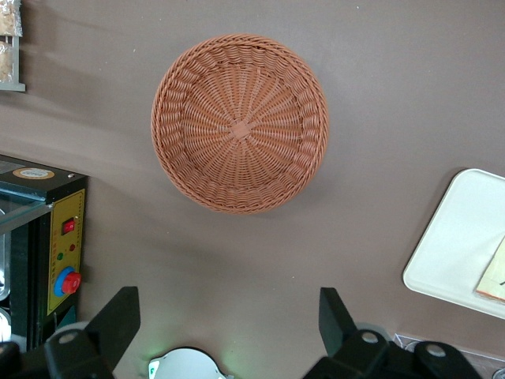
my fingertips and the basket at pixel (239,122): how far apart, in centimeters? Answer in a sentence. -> From the end effector fingertips to the basket at pixel (239,122) it is 41.8 cm.
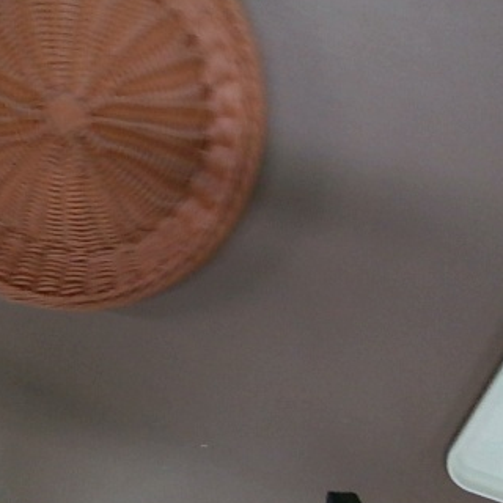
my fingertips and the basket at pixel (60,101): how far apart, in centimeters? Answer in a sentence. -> From the end effector fingertips to the basket at pixel (60,101) it is 37.4 cm.
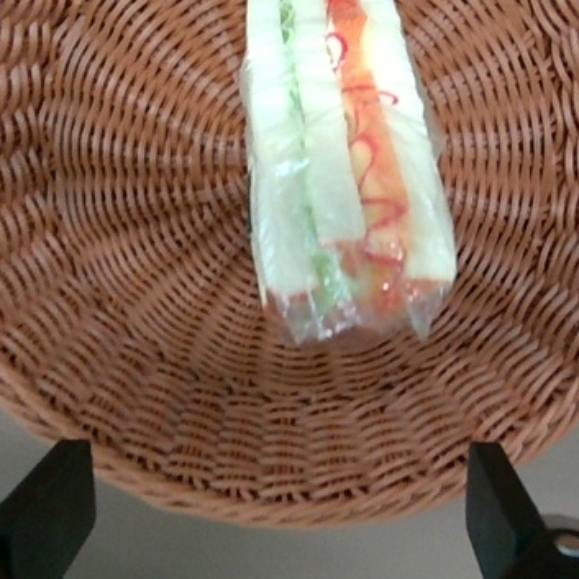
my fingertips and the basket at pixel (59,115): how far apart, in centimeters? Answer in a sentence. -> From the end effector fingertips to the basket at pixel (59,115) it is 17.8 cm.
